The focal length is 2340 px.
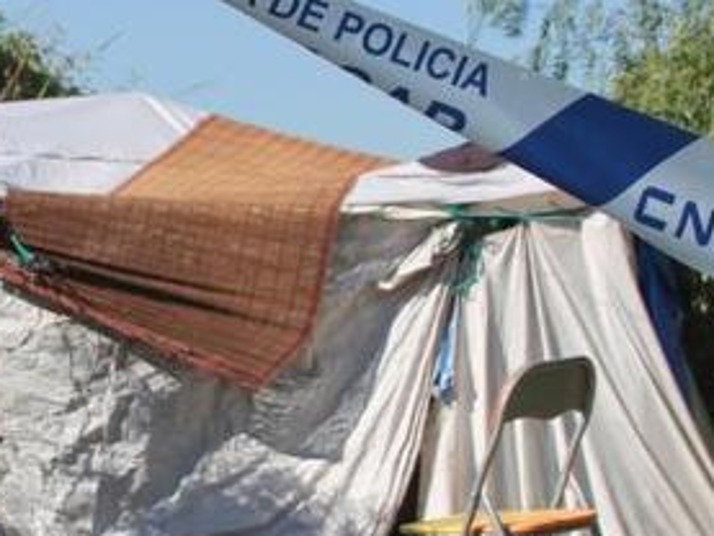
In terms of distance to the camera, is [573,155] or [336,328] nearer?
[573,155]

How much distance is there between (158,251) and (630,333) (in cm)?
212

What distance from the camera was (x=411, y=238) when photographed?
10.0 m

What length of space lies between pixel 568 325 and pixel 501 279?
355mm

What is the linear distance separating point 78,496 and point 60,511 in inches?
3.7

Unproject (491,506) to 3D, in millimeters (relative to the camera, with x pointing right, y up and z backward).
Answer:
(498, -894, -8868)

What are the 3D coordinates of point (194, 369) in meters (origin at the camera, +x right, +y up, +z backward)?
(-0.66, -0.41, -9.44)

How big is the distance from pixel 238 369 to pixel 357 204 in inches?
37.0

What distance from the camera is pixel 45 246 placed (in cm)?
913

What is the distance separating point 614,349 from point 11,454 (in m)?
2.66

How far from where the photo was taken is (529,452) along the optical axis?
32.9ft

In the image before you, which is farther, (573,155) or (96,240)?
(96,240)

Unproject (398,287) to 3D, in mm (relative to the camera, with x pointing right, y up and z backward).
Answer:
(173, -83, -10043)

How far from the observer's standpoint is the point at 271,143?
10697 mm

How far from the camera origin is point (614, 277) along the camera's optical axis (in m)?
10.1

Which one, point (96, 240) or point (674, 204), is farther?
point (96, 240)

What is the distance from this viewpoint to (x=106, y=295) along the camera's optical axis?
30.4 feet

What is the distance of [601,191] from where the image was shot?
3.47 m

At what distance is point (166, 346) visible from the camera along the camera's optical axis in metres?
9.32

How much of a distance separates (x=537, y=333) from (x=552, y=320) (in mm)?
103

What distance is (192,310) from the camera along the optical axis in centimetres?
943
